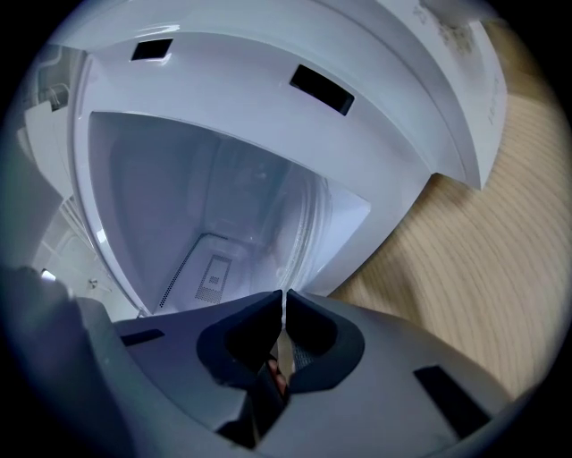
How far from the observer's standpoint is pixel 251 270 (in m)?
0.323

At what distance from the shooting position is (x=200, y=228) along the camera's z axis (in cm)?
33.6

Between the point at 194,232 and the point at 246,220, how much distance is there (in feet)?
0.471

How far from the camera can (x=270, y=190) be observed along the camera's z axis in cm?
33.5

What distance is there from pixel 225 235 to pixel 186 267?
0.143 metres

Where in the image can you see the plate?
(307,224)

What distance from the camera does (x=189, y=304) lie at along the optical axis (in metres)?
0.211

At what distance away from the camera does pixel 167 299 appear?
0.593ft

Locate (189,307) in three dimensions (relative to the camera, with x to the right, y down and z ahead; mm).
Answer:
(-185, 160, 205)

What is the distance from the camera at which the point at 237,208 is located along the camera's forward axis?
352 mm

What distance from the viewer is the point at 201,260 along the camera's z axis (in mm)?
303

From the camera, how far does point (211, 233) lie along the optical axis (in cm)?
36.2

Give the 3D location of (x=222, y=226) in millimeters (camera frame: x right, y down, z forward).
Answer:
(-176, 5, 368)

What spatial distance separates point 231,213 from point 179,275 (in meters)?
0.202
